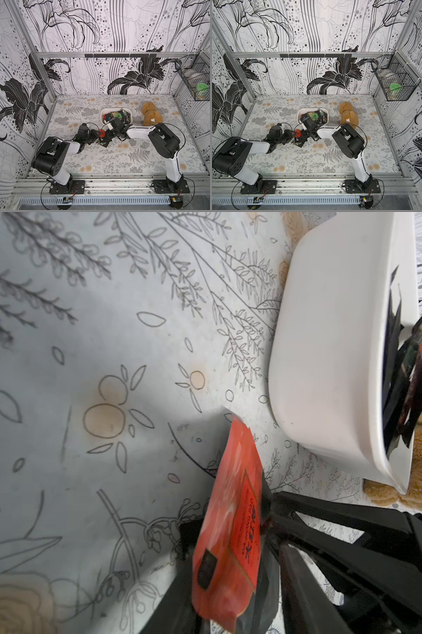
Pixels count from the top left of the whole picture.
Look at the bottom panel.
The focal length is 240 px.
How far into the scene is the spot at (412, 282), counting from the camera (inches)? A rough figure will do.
Roughly 7in.
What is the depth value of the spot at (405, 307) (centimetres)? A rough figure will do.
I'd estimate 20cm.
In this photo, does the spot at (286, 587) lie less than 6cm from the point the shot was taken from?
no
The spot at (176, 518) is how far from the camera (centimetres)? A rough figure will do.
Depth: 11cm.
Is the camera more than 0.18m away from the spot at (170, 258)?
no
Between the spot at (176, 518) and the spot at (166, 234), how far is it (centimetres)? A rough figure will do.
Roughly 11cm.
